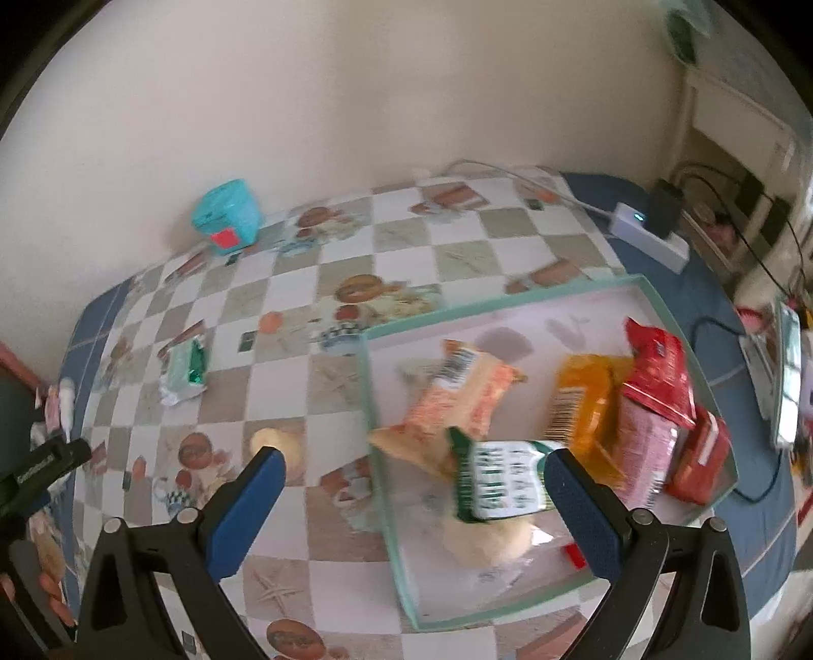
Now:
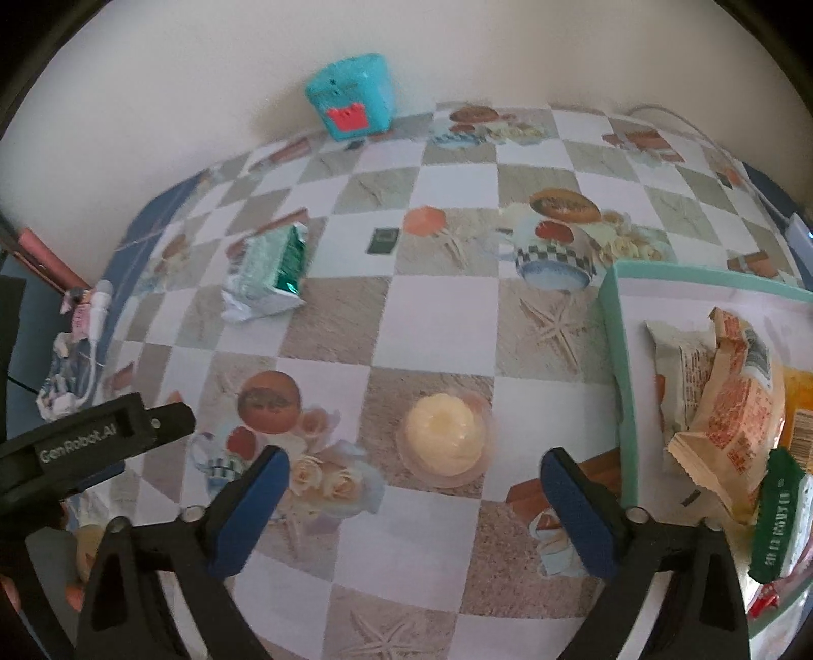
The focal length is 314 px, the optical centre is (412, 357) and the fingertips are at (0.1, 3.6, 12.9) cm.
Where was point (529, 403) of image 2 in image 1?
[326, 428]
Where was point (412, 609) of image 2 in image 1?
[283, 561]
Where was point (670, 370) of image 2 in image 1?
[415, 390]
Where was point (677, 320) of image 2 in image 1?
[430, 353]
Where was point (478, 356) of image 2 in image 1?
[297, 405]
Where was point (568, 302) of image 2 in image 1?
[350, 361]
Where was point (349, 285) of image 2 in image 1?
[230, 373]
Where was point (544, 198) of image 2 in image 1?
[345, 287]
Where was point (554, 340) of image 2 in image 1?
[341, 387]
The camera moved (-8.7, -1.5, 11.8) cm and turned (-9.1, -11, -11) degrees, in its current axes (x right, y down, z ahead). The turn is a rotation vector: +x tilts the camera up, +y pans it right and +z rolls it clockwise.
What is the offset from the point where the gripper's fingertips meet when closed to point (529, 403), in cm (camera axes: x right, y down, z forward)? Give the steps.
Match in image 1: (326, 428)
Lens distortion: too large to triangulate
Depth by eye ~ 14.7 cm
Right of the camera ~ 5.8 cm
Down from the camera ~ 2.3 cm
From the fingertips = (right, down, depth) - fingertips = (5.8, 2.3, 14.7) - (0.1, 3.6, 12.9) = (5.7, -1.3, 1.8) cm
Is that point where the fingertips would close? no
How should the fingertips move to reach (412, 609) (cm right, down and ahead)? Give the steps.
Match in image 1: (283, 561)
Lens distortion: large, but it mostly cancels out here
Without the rotation = (283, 561) rotated by (9.1, 11, 11) degrees = (329, 468)
Shift in y = 468 - 609 = -141 px
Pixels from centre = 468 - 357 = 111 px
Depth = (focal length * move down - pixels from centre * move ahead) / shift = (314 * (-1.5) - 111 * 11.8) / (-141) = (-471 - 1309.8) / (-141) = -1780.8 / (-141) = 12.6 cm
Right of the camera ~ 0.0 cm
Down from the camera ~ 13.3 cm
From the fingertips = (right, down, depth) - fingertips = (0.0, 13.3, 12.6) - (0.1, 3.6, 12.9) = (-0.1, 9.7, -0.3) cm
Is that point where the fingertips would close? no
